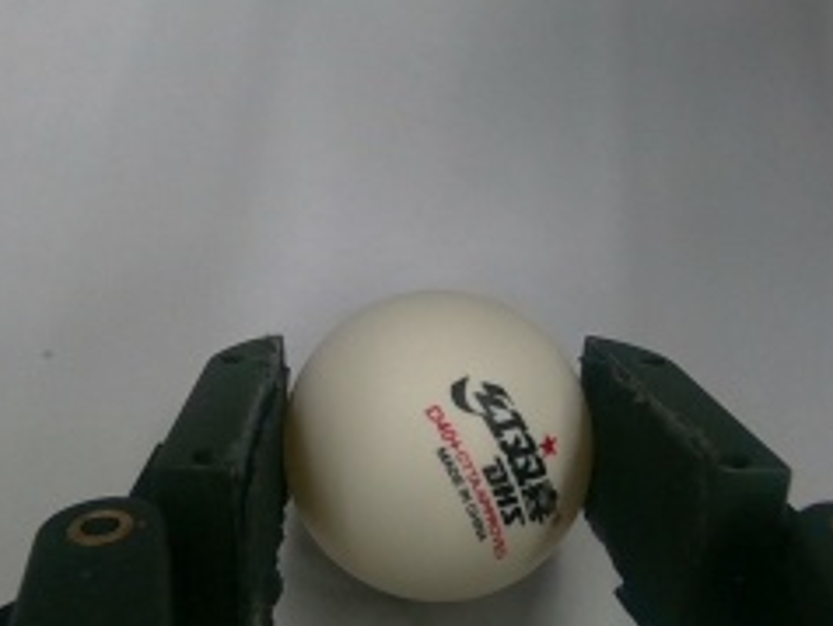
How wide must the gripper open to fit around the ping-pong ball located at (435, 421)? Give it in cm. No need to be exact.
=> 3 cm
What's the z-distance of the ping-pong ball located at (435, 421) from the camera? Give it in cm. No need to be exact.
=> 7 cm
